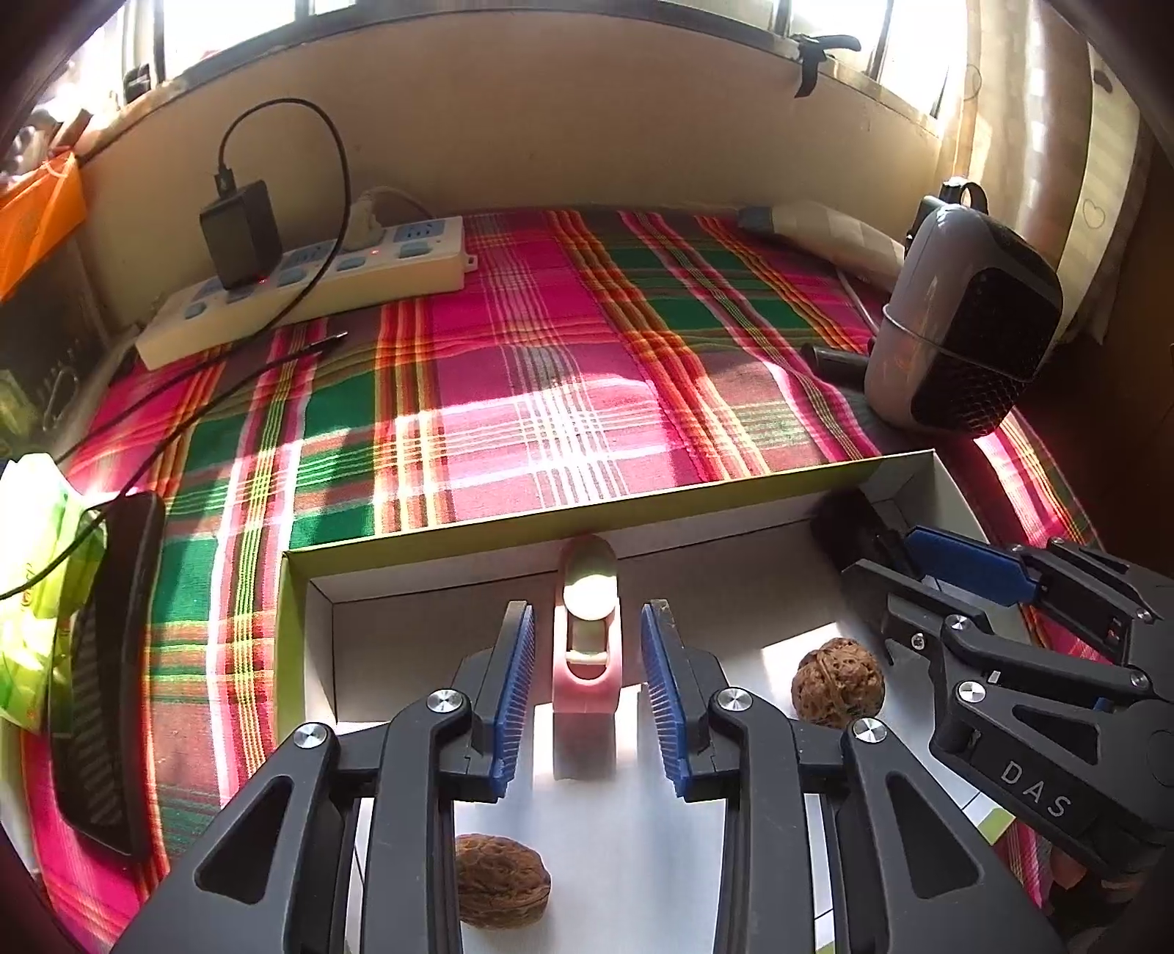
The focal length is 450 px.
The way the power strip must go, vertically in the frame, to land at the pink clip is down.
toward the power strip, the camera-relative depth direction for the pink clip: farther
